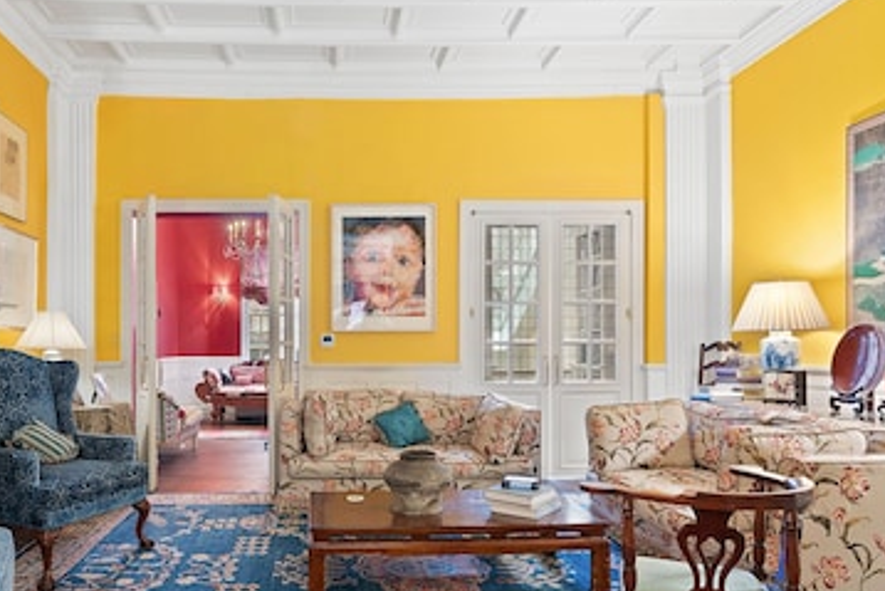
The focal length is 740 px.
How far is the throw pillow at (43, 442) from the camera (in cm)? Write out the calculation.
Endpoints: (15, 429), (75, 459)
Actual size ≈ 37.0 cm
Size in the image = √((75 - 15)² + (459 - 429)²) = 67 px
Distance from the camera = focal length × actual size / size in the image = 740 × 37.0 / 67 = 408.7 cm
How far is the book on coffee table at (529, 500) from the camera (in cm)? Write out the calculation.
Endpoints: (487, 504), (563, 501)
Actual size ≈ 36.3 cm
Size in the image = √((563 - 487)² + (504 - 501)²) = 76 px
Distance from the camera = focal length × actual size / size in the image = 740 × 36.3 / 76 = 353.4 cm
